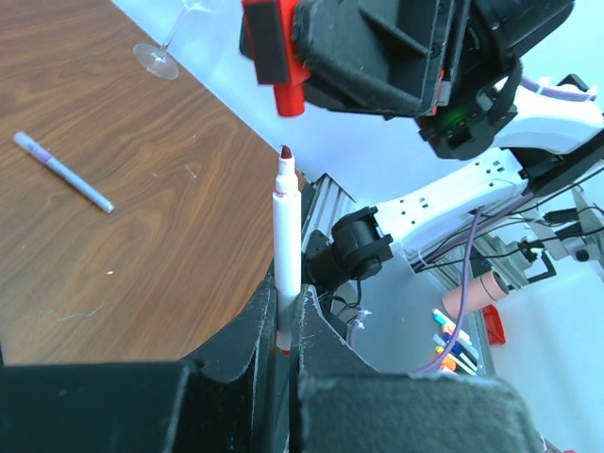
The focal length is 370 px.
### Estimate the camera's range to the spot at (245, 162). [inches]
25.8 inches

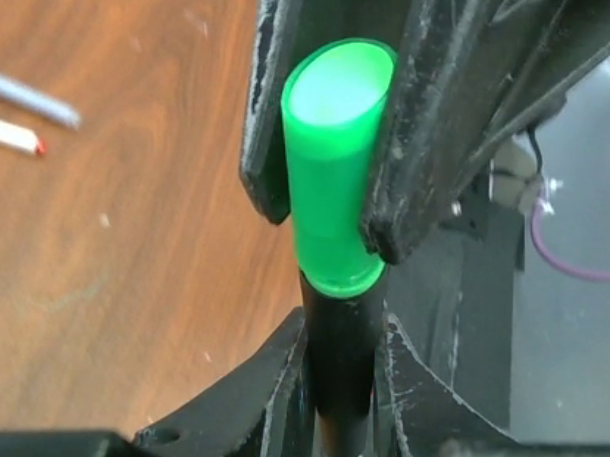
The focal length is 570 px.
### Estimate the camera's range to the spot at (12, 93). [inches]
15.9 inches

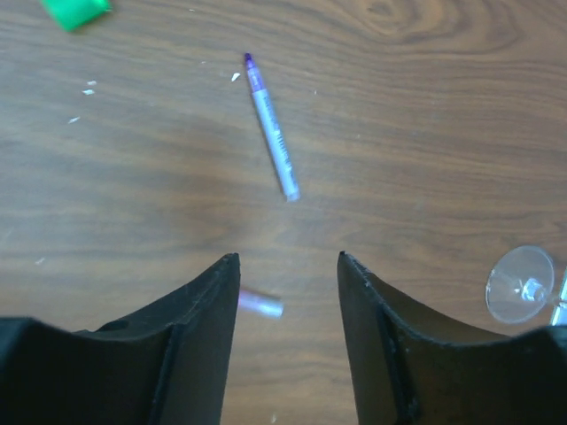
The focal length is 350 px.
### Estimate the camera's range to the spot at (489, 231). [inches]
12.5 inches

